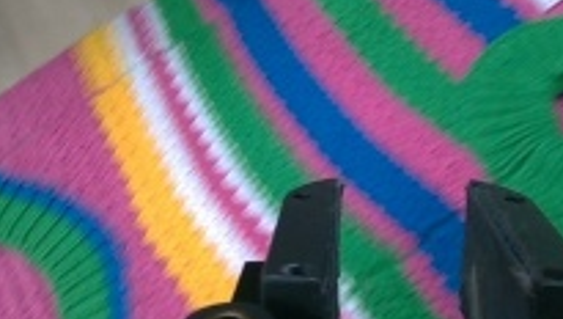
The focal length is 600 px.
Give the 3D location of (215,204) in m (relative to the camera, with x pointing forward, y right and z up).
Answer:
(0.176, -0.019, -0.013)

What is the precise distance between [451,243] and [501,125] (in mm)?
36

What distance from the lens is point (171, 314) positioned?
0.17 meters

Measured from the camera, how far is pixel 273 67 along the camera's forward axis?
191mm

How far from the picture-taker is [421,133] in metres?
0.17

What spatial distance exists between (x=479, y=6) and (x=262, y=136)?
0.08m

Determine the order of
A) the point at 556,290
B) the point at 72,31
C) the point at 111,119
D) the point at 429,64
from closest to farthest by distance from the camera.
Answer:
the point at 556,290, the point at 429,64, the point at 111,119, the point at 72,31

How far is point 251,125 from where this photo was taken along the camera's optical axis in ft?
0.60

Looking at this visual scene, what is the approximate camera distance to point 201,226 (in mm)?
175

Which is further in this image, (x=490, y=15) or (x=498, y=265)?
(x=490, y=15)

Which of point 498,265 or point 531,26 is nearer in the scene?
point 498,265

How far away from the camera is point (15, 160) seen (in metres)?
0.20

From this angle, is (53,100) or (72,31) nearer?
(53,100)

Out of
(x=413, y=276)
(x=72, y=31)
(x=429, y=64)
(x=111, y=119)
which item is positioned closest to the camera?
(x=413, y=276)

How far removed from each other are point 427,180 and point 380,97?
30 millimetres

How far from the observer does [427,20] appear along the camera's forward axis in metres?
0.18

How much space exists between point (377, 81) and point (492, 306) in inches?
4.22

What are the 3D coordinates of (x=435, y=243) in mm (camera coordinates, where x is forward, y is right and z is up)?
(150, 40, -22)

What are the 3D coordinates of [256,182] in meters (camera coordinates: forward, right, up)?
(0.175, -0.007, -0.007)

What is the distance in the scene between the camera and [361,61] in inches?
7.16

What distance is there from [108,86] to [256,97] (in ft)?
0.18

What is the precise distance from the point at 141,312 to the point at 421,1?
0.12m

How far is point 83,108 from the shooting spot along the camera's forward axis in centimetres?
20.6
